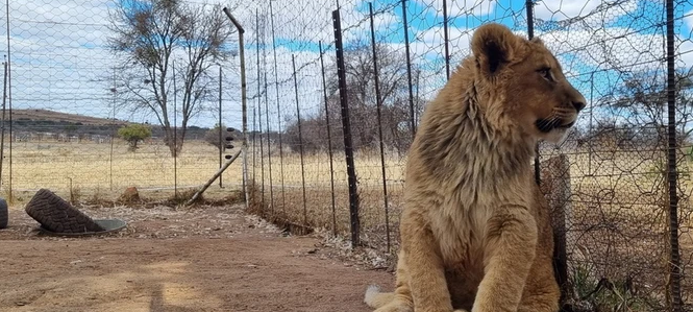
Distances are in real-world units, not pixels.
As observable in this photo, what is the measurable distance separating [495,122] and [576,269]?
130 cm

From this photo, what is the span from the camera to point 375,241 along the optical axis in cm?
704

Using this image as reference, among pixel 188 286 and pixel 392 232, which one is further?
pixel 392 232

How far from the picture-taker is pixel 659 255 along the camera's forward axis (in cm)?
330

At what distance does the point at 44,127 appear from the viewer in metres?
19.4

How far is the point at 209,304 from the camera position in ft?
14.9

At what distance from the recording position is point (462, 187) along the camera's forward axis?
3.51 m

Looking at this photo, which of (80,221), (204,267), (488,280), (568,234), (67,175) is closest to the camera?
(488,280)

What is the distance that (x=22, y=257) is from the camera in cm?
681

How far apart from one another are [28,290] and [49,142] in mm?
18438

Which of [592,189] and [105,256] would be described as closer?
[592,189]

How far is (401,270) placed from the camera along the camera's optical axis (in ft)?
13.0

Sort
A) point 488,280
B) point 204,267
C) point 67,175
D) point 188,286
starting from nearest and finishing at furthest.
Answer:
point 488,280
point 188,286
point 204,267
point 67,175

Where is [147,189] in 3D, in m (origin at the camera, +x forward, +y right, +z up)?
(15.29, -5.11, -0.86)

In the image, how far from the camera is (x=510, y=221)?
11.1 feet

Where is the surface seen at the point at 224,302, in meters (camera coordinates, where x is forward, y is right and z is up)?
(4.59, -0.94, -1.13)

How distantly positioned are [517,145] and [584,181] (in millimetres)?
583

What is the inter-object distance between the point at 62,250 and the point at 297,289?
3.90 metres

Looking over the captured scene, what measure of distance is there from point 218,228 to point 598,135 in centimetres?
792

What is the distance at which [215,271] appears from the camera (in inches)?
236

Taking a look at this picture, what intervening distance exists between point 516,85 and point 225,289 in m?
2.98

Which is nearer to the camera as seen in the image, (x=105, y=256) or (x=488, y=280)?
(x=488, y=280)

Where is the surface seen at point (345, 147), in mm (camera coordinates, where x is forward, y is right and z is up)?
(7176, -13, 100)
